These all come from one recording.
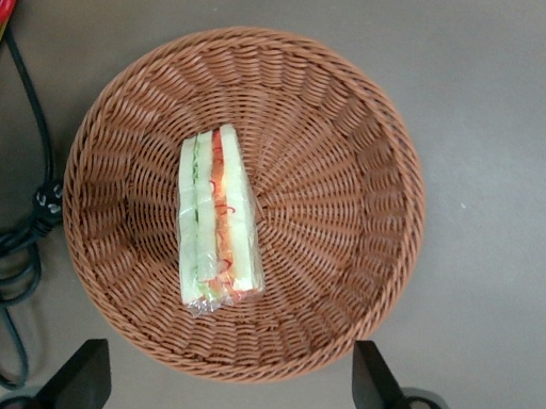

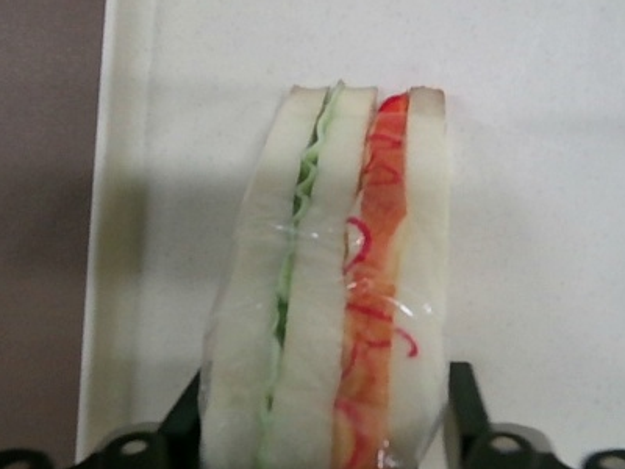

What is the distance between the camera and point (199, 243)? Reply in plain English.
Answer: Looks like 20.0cm.
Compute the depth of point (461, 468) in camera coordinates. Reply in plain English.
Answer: 12.1cm from the camera.
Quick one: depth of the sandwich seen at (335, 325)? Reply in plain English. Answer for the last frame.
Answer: Approximately 12.6cm.
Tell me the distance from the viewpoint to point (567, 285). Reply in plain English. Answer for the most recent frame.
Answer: It's about 18.8cm away.
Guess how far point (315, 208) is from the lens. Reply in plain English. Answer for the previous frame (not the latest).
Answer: Around 37.1cm.
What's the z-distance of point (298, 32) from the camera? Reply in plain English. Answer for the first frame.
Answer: Maybe 36.6cm.
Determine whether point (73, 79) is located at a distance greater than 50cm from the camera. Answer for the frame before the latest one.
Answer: No
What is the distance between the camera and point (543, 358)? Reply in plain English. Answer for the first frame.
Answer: Looks like 40.8cm.
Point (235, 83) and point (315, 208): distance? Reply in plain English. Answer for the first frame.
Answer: The distance is about 12.9cm.
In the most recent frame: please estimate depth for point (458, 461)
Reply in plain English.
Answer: The camera is 12.9cm from point (458, 461).
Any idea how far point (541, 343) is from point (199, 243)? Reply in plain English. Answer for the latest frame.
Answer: ~11.5cm
